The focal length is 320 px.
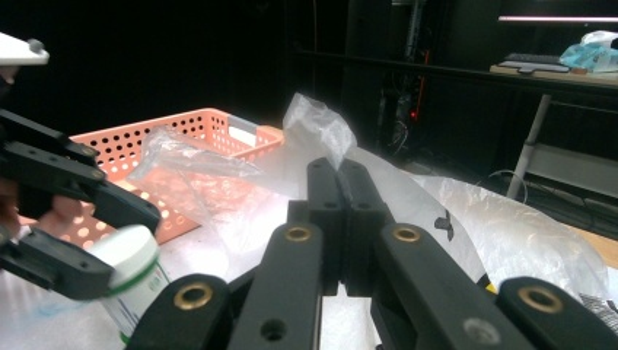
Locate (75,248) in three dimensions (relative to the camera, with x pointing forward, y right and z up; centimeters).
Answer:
(14.0, -10.4, -3.3)

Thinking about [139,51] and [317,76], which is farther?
[317,76]

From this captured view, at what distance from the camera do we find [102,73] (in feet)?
3.558

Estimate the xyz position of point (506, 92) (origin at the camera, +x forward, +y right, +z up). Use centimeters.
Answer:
(151.8, 95.5, 39.6)

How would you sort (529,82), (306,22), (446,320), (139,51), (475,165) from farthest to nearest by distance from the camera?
(475,165), (306,22), (139,51), (529,82), (446,320)

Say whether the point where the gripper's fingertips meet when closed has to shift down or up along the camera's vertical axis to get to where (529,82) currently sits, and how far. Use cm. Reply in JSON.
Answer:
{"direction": "up", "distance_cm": 26.6}

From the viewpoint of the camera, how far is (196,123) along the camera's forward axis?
55.5 centimetres

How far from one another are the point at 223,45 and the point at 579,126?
1.577 metres

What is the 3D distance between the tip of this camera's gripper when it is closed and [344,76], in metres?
1.520

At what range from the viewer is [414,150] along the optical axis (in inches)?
81.35

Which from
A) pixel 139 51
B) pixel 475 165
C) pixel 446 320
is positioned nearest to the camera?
pixel 446 320

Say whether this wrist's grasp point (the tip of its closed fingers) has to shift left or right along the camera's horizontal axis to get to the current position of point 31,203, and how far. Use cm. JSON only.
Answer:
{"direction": "left", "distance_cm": 18.4}

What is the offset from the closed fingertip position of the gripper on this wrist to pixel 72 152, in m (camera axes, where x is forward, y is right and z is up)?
(0.077, -0.151, 0.020)

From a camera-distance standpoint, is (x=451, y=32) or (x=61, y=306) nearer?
(x=61, y=306)

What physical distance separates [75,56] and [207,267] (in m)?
1.049

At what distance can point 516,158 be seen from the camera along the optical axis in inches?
60.96

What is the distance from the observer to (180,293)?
0.182ft

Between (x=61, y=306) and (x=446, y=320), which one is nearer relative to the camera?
(x=446, y=320)

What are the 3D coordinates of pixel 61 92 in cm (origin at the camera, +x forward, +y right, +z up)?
(101.0, -79.2, 26.4)

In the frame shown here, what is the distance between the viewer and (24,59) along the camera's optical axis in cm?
15.0

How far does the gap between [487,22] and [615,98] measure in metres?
1.166

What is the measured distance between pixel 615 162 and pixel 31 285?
1.774 metres

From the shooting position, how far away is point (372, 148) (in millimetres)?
1920

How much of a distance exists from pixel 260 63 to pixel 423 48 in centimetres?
112.1

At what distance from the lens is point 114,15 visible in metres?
1.058

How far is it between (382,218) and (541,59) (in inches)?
56.50

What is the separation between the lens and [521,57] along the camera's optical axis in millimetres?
1188
